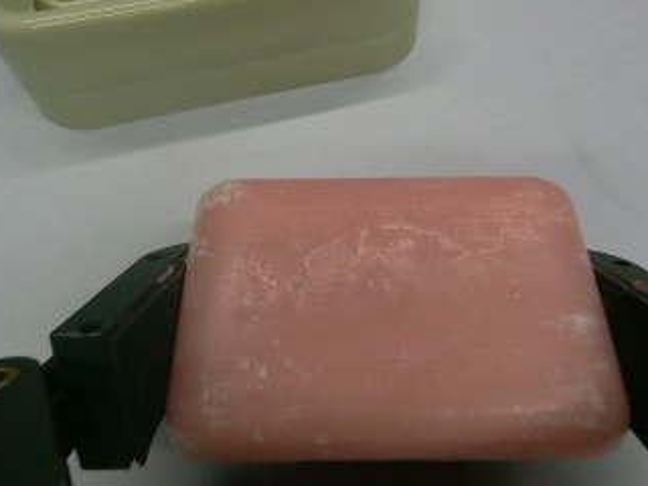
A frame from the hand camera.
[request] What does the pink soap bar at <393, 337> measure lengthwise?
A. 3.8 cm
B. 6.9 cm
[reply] B. 6.9 cm
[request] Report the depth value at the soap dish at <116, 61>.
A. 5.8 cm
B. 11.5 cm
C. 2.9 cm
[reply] B. 11.5 cm
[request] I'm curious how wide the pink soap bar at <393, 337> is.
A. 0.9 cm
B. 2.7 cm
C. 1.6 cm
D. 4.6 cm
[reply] D. 4.6 cm
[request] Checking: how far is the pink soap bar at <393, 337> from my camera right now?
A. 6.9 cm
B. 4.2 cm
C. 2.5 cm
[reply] A. 6.9 cm
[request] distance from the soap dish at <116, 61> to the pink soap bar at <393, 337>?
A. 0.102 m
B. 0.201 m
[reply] A. 0.102 m
